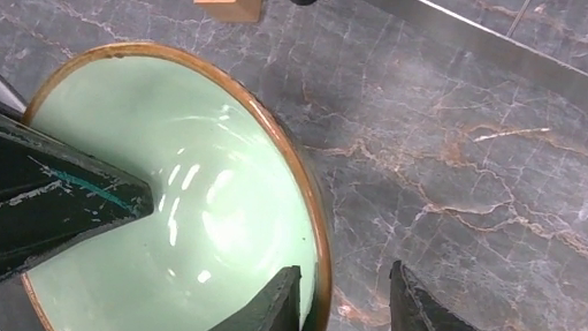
Quick one: depth of the pale green bowl seen at <138, 104>? In mm, please. Tell me briefly. Answer: 157 millimetres or so.
Give the horizontal offset in the image from the fingertips to the pale green bowl seen at <138, 104>. In mm, please. Tell me briefly. Answer: Best guess: 66 millimetres to the left.
